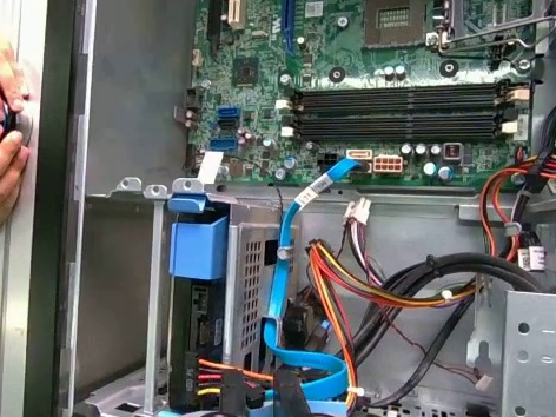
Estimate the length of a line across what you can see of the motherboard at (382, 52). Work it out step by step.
Real size ≈ 24.1 cm
Edge pixels: (193, 50), (532, 55)
Apparent size = √((532 − 193)² + (55 − 50)²) = 339 px
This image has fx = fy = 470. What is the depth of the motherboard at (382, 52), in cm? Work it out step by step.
Depth = focal length × real size / apparent size = 470 × 24.1 / 339 = 33.4 cm
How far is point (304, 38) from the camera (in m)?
0.34
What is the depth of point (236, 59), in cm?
37.0
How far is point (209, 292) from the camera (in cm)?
22.6
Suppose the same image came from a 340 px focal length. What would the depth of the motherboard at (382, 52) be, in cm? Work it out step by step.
Depth = focal length × real size / apparent size = 340 × 24.1 / 339 = 24.2 cm
